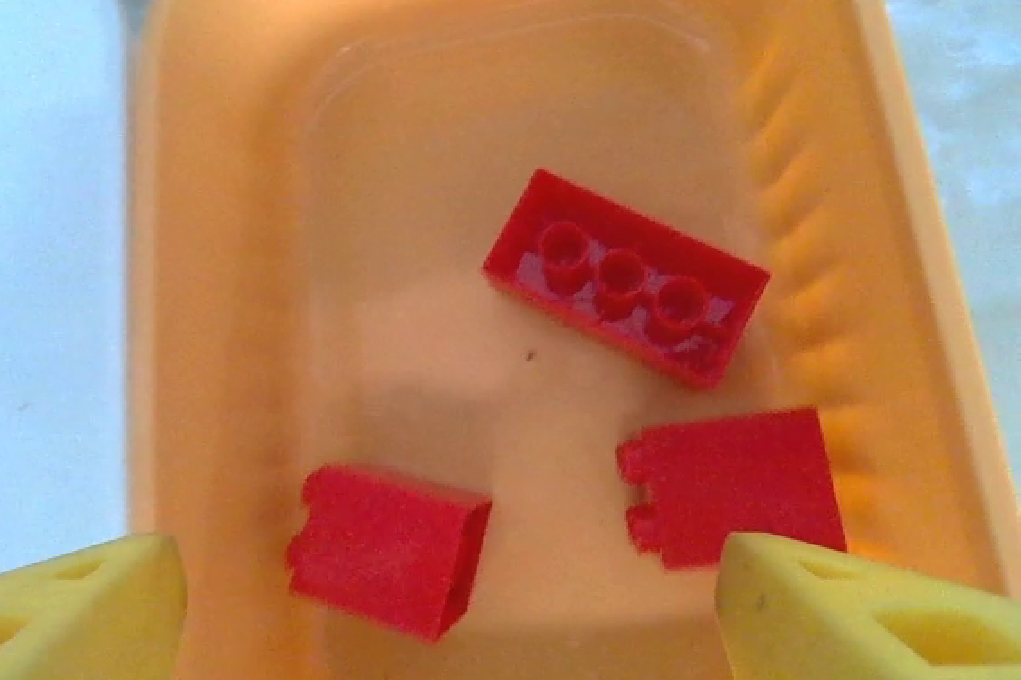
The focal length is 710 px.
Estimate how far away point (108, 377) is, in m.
0.225
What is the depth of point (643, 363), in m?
0.188
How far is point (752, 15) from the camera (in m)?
0.183
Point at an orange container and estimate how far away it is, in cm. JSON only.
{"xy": [381, 40], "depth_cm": 22.4}
